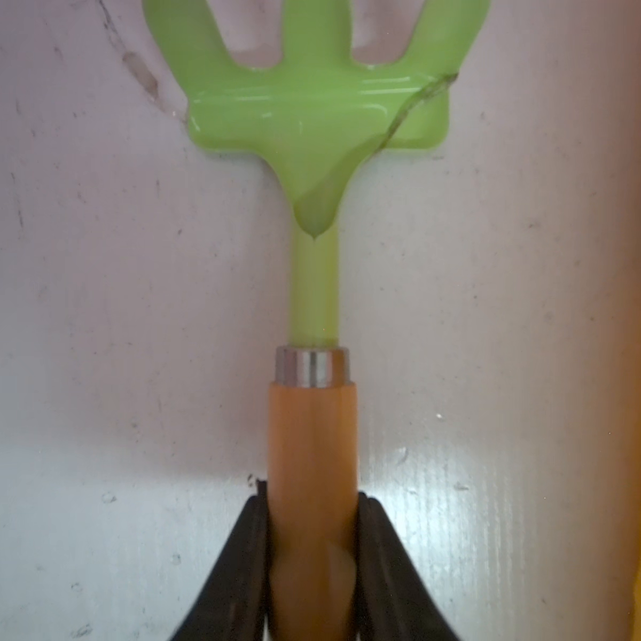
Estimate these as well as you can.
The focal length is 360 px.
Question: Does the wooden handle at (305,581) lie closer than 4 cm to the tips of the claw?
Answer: Yes

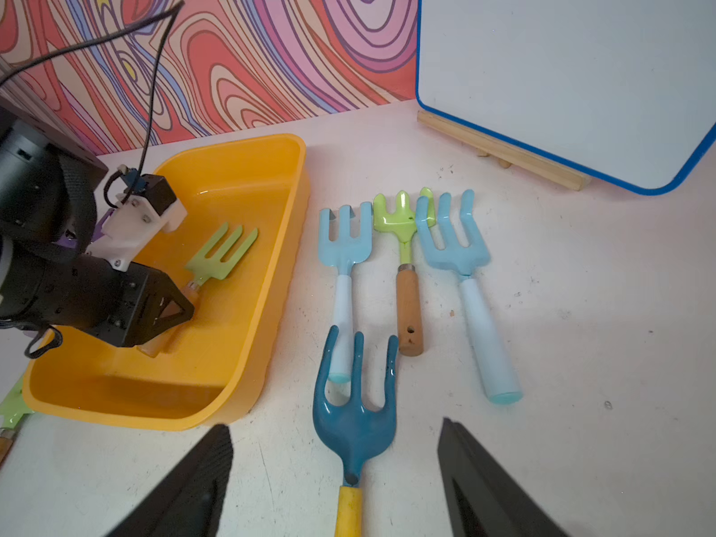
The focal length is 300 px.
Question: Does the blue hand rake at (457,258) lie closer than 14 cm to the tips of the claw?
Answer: No

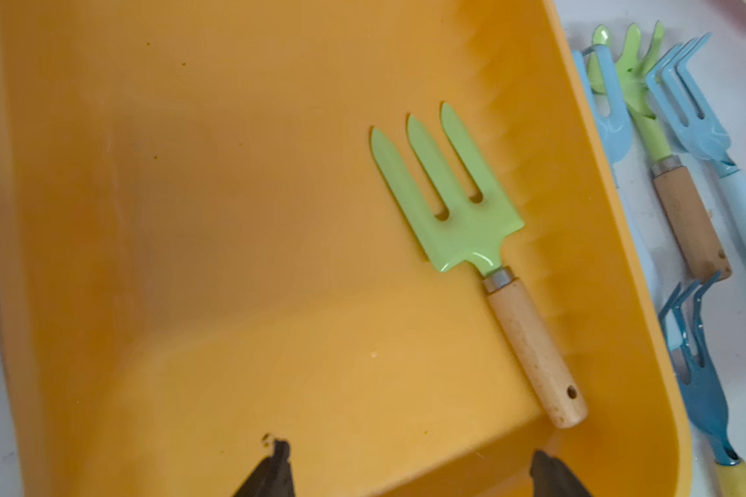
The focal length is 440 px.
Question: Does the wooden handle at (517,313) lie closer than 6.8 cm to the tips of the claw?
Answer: No

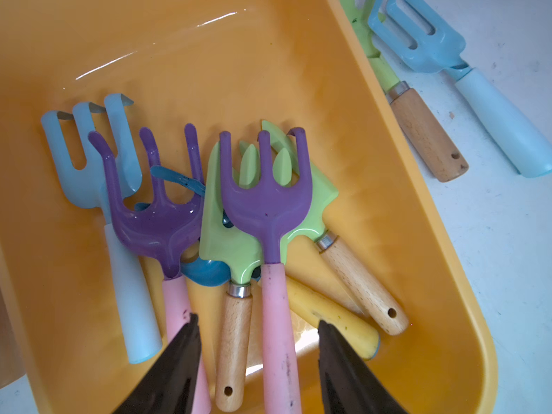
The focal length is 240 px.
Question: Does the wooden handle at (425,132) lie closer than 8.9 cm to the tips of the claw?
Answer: No

